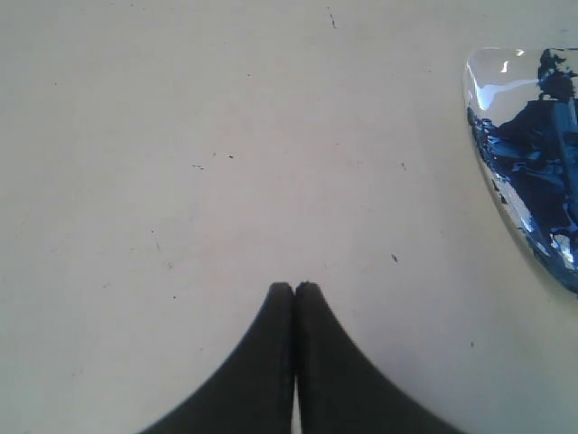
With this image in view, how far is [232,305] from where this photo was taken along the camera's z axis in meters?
0.241

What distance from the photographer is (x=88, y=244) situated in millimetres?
269

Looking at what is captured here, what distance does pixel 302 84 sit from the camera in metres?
0.373

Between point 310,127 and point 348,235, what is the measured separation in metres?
0.103

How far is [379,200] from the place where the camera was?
288mm

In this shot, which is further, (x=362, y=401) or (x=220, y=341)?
(x=220, y=341)

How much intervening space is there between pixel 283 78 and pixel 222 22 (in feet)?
0.366

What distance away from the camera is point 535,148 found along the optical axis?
1.015ft

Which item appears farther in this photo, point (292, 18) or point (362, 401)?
point (292, 18)

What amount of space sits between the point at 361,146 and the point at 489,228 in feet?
0.334

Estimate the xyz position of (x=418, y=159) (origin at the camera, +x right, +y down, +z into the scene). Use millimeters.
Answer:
(92, -26, 313)

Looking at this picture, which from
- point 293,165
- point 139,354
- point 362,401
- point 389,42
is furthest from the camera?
point 389,42

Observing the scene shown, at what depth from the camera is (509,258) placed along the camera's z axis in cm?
25.8

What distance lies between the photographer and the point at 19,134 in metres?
0.338

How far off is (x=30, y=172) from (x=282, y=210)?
17.9cm

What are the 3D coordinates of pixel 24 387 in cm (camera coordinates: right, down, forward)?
(-12.6, 9.1, 21.5)

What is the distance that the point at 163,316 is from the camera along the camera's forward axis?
0.238m

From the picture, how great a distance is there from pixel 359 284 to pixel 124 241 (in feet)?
0.467

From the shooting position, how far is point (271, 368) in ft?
0.251

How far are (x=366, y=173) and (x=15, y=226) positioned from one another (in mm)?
227

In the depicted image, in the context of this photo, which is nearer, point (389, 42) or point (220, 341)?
point (220, 341)

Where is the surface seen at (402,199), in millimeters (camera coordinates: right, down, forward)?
(74, 2, 289)

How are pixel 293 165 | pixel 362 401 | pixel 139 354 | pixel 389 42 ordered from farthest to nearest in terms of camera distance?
pixel 389 42, pixel 293 165, pixel 139 354, pixel 362 401
